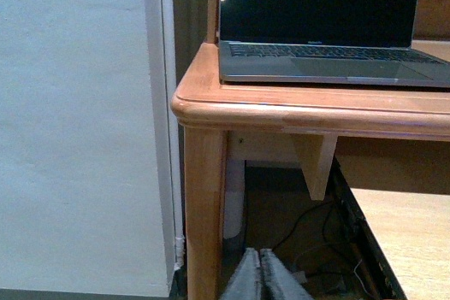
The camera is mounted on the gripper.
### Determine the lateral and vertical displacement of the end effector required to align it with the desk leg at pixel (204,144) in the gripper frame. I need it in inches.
Shift 1.1 inches left and 2.2 inches down.

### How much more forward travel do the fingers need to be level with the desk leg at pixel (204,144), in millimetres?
Something like 225 millimetres.

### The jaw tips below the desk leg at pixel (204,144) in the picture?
Yes.

